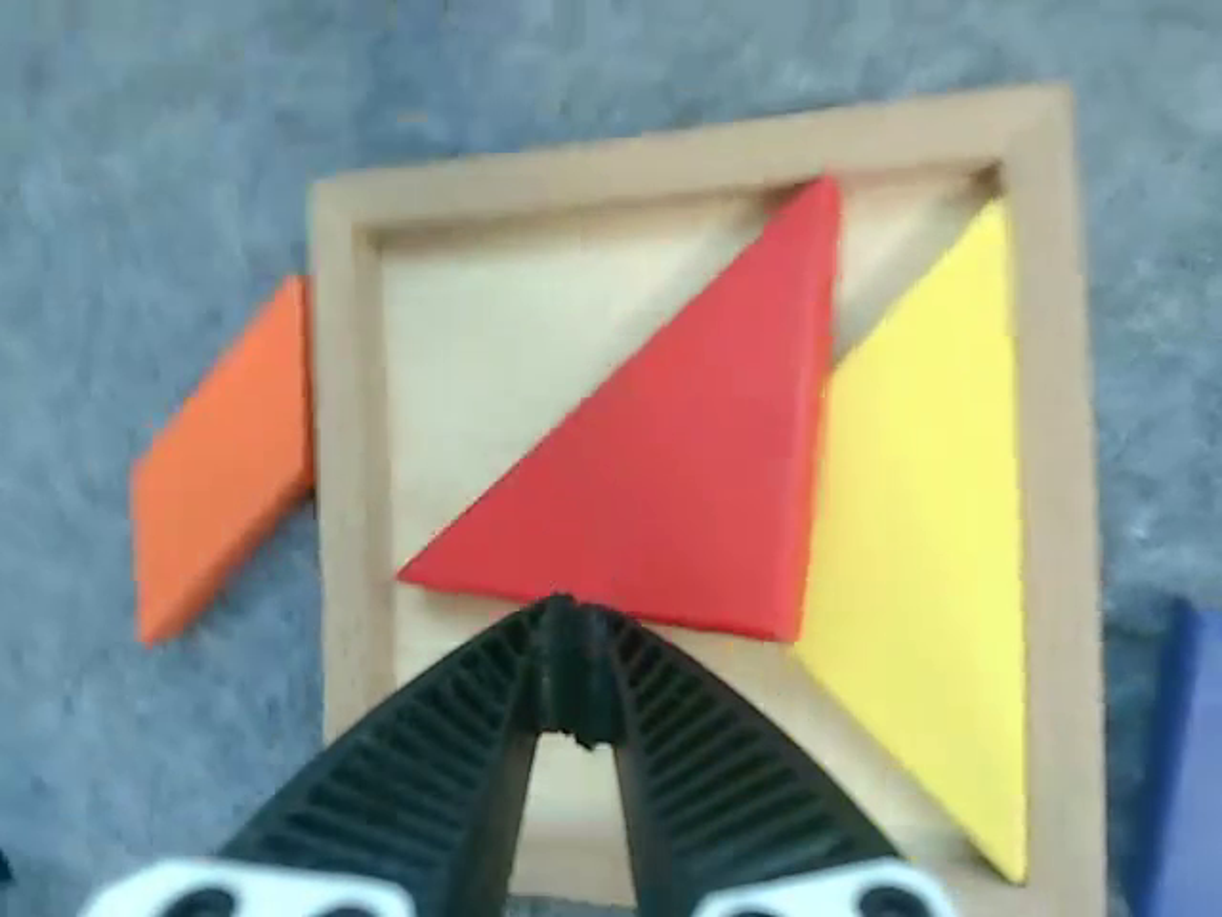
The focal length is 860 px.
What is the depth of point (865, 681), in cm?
12.9
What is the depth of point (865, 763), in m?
0.132
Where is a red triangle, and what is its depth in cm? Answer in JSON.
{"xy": [671, 480], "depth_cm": 13.2}
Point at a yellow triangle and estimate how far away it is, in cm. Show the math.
Position in the image: (917, 572)
Edge pixels: (813, 544), (1023, 542)
Span in the image = sqrt((1023 - 813)^2 + (544 - 542)^2) = 210 px
Real span ≈ 2.9 cm
Distance from the camera = focal length * real span / span in the image = 860 * 2.9 / 210 = 11.9 cm
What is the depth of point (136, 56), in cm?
17.1
